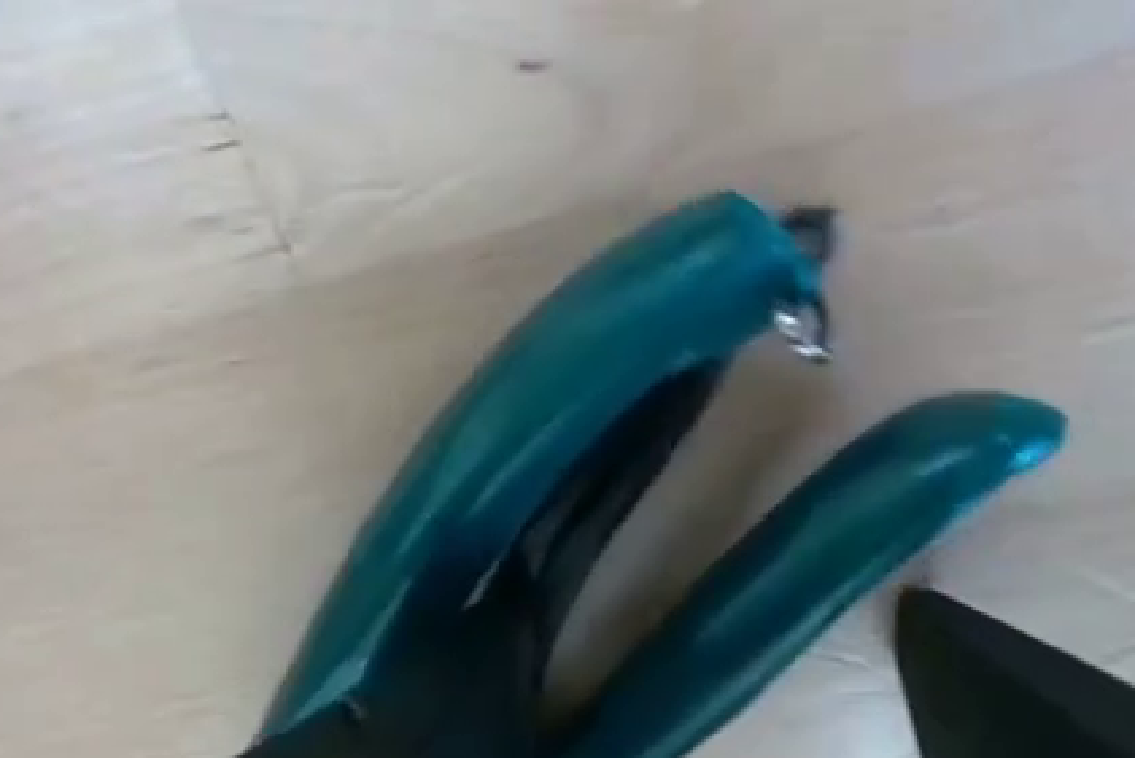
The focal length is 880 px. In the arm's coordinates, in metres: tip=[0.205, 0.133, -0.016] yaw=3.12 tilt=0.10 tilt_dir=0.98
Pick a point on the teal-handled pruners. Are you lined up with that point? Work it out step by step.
Teal-handled pruners: at (594, 540)
Going straight down, the gripper lands at: (732, 631)
Gap right in the image ≈ -0.015 m
Gap up in the image ≈ 0.016 m
Image right, in the arm's axes = (cos(yaw), sin(yaw)) = (cos(3.12), sin(3.12)) = (-1.000, 0.022)
Image up, in the arm's axes = (-sin(yaw), cos(yaw)) = (-0.022, -1.000)
Move = gap right * image right + gap up * image up = -0.015 * (-1.000, 0.022) + 0.016 * (-0.022, -1.000) = (0.015, -0.016) m
New position = tip + move = (0.205, 0.133) + (0.015, -0.016) = (0.220, 0.117) m
Distance to move = sqrt(0.015^2 + (-0.016)^2) = 0.022 m
Lined up (within 0.02 m)? 0.022 >= 0.02, so no
